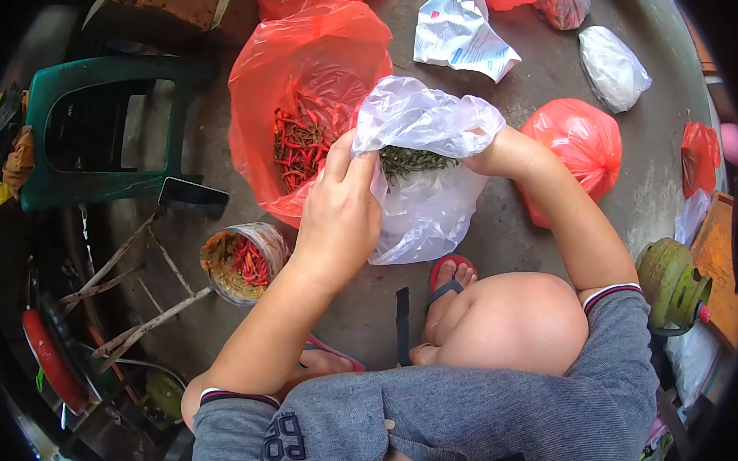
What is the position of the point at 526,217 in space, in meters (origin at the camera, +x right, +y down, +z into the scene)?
(0.344, -0.029, 0.481)

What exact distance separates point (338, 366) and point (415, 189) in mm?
443

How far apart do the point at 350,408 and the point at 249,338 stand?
115mm

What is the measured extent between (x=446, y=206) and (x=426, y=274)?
0.265 metres

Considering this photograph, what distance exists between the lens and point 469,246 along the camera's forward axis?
1.682 ft

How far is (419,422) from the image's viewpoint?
14.8 centimetres

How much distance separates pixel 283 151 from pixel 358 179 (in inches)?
13.74

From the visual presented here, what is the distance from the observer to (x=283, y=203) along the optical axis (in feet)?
0.947

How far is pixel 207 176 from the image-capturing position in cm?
51.5

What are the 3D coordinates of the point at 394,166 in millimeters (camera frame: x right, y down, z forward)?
(42, -107, 415)

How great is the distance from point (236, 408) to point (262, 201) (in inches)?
9.28

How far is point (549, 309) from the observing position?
0.573 ft

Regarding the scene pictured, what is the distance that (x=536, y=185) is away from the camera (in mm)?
213

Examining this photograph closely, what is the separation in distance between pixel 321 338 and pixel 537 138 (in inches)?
25.94

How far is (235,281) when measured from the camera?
42.8 cm

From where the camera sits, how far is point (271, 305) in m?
0.212

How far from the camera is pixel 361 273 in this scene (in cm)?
55.6

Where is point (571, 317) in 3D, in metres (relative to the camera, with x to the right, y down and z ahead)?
(0.179, 0.074, 0.162)
